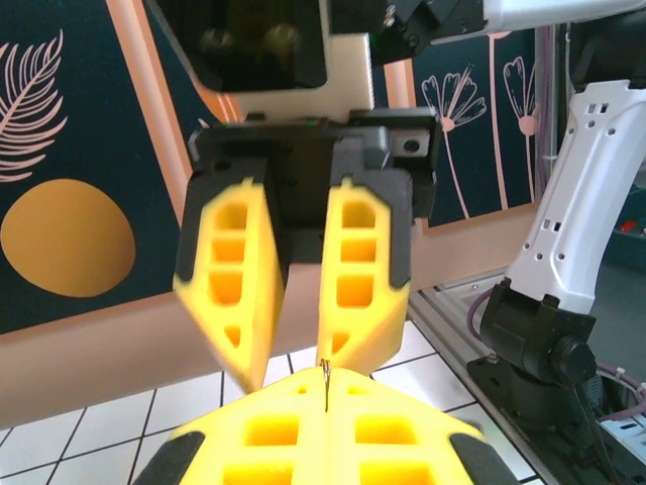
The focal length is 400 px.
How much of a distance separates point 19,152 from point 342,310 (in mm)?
606

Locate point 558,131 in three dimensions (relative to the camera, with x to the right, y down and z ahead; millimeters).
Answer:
(392, -186, 652)

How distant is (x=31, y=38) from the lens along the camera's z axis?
49.7 cm

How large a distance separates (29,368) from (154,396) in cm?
23.0

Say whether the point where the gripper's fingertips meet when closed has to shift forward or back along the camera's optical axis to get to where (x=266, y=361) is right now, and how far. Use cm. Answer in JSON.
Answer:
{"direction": "forward", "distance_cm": 3.2}

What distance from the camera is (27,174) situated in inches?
21.35

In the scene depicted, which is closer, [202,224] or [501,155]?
[202,224]

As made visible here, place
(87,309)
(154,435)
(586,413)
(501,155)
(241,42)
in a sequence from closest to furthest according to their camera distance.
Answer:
1. (241,42)
2. (586,413)
3. (154,435)
4. (87,309)
5. (501,155)

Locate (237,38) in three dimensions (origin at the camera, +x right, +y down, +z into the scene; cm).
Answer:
(-2.3, -5.6, 10.8)

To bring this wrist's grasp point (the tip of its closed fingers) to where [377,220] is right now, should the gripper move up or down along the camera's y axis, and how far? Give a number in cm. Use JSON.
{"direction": "up", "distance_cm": 4.1}

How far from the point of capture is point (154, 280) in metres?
0.621

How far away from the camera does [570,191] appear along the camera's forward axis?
1.081ft

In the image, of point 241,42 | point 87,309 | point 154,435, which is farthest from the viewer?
point 87,309

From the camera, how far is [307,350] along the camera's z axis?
60.9 cm

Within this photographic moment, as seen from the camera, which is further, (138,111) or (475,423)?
(138,111)

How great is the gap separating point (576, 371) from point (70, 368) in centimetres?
69.6

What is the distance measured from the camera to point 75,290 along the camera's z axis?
0.603m

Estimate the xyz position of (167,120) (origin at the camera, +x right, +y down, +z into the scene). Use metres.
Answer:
(-0.215, -0.173, 0.555)

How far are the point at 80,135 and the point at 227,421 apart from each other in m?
0.594

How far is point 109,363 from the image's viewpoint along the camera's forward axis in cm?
64.6

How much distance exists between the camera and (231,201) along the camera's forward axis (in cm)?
13.0

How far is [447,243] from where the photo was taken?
69.7 cm

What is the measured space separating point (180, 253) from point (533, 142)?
2.299ft

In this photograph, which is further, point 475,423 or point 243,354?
point 475,423

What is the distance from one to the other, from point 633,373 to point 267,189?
0.527 metres

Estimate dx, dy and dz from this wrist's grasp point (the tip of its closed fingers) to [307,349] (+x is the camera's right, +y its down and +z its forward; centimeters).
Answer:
(-2.2, 12.5, 51.5)

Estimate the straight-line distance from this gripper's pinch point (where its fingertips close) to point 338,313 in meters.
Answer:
0.023
